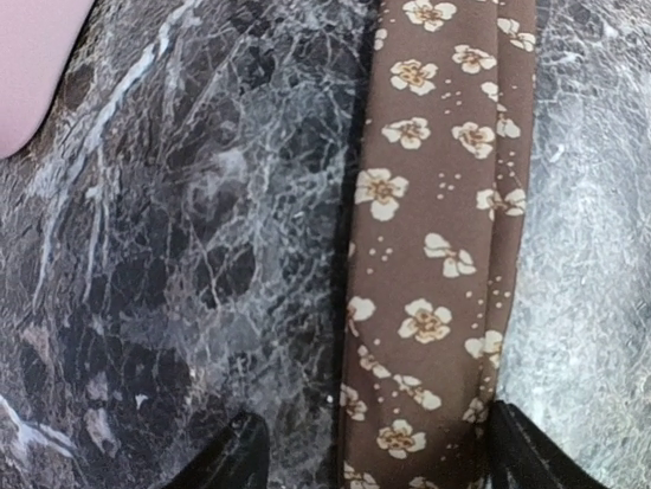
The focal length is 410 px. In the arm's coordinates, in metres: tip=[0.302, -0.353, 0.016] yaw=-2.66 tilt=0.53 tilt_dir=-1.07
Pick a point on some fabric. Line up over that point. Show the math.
Fabric: pixel (440, 195)
Spot straight below the gripper: (378, 430)
Gap right in the image ≈ 0.015 m
Gap up in the image ≈ 0.057 m
Image right, in the arm's axes = (cos(yaw), sin(yaw)) = (cos(-2.66), sin(-2.66)) = (-0.886, -0.463)
Image up, in the arm's axes = (-sin(yaw), cos(yaw)) = (0.463, -0.886)
Move = gap right × image right + gap up × image up = 0.015 × (-0.886, -0.463) + 0.057 × (0.463, -0.886) = (0.013, -0.057) m
New position = tip + move = (0.302, -0.353) + (0.013, -0.057) = (0.315, -0.410) m
Length of the move = √(0.013² + (-0.057)²) = 0.058 m
Lined up to begin with (within 0.02 m)? 0.058 ≥ 0.02, so no
